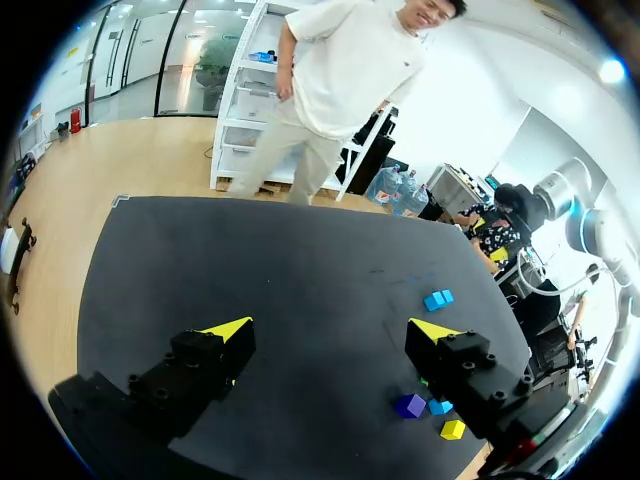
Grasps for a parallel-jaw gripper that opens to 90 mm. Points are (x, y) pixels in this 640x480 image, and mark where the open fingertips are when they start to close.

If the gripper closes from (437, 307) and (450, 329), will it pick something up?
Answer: No

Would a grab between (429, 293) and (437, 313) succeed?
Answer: Yes

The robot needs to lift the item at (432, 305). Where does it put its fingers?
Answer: [[431, 292], [441, 312]]

